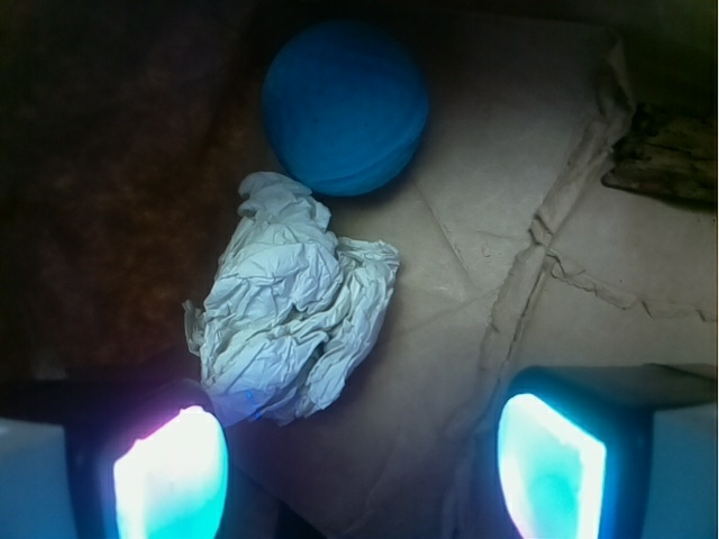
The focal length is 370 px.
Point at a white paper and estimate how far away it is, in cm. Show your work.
Location: (298, 300)
Endpoints: (214, 281), (367, 353)
Apparent size = sqrt((367 - 214)^2 + (353 - 281)^2) = 169 px
True size: about 3.9 cm
Depth = focal length * true size / apparent size = 370 * 3.9 / 169 = 8.5 cm
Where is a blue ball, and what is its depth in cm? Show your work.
Location: (345, 101)
Endpoints: (273, 148), (415, 66)
Apparent size = sqrt((415 - 273)^2 + (148 - 66)^2) = 164 px
True size: about 4.0 cm
Depth = focal length * true size / apparent size = 370 * 4.0 / 164 = 9.0 cm
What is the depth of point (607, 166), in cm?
9.2
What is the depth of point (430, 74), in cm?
10.5
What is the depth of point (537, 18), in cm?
9.5
